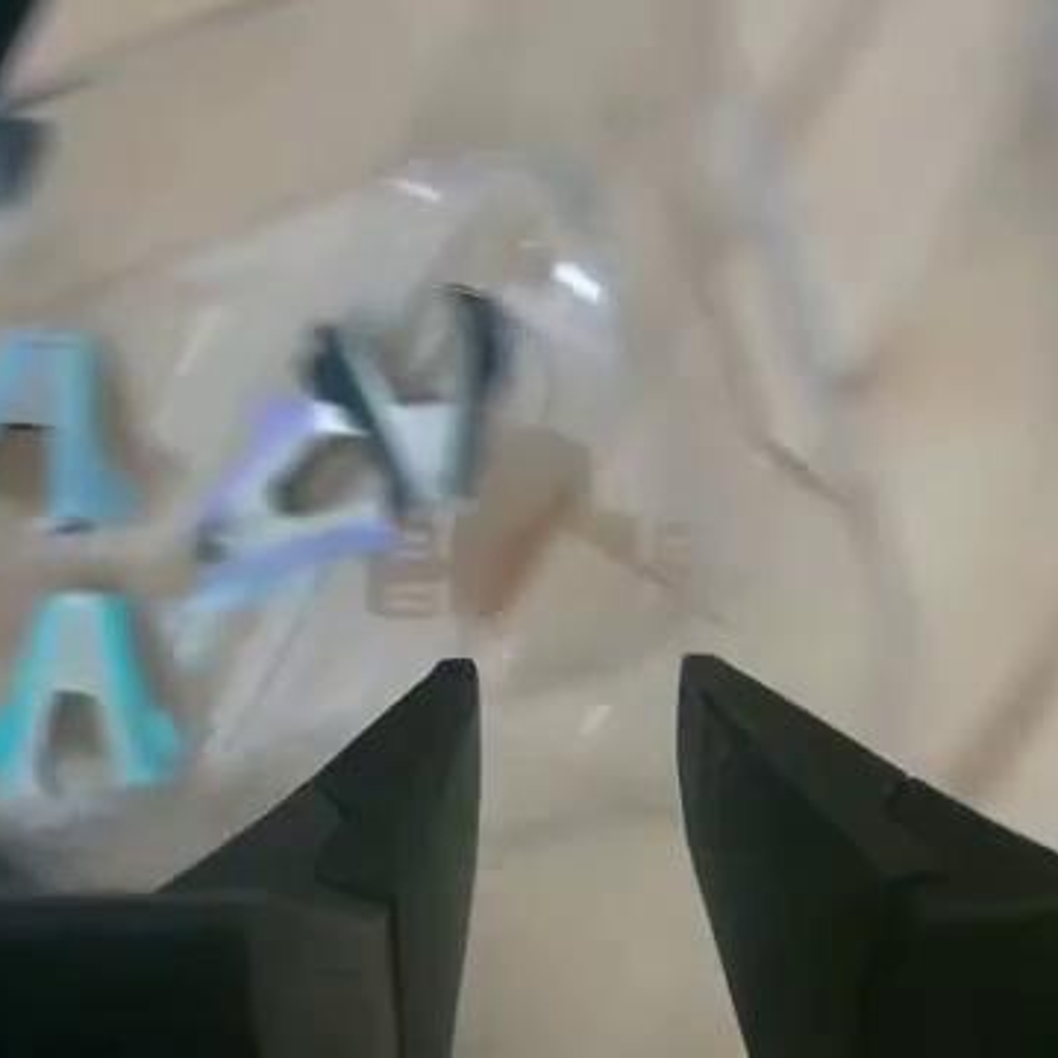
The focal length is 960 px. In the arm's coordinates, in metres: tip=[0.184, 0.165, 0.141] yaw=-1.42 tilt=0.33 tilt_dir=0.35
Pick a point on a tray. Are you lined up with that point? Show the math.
Tray: at (533, 268)
Spot straight below the gripper: (570, 581)
Gap right in the image ≈ -0.010 m
Gap up in the image ≈ 0.086 m
Image right, in the arm's axes = (cos(yaw), sin(yaw)) = (cos(-1.42), sin(-1.42)) = (0.150, -0.989)
Image up, in the arm's axes = (-sin(yaw), cos(yaw)) = (0.989, 0.150)
Move = gap right × image right + gap up × image up = -0.010 × (0.150, -0.989) + 0.086 × (0.989, 0.150) = (0.084, 0.023) m
Target = tip + move = (0.184, 0.165) + (0.084, 0.023) = (0.268, 0.188) m
Distance to move = √(0.084² + 0.023²) = 0.087 m
Lined up (within 0.02 m)? 0.087 ≥ 0.02, so no
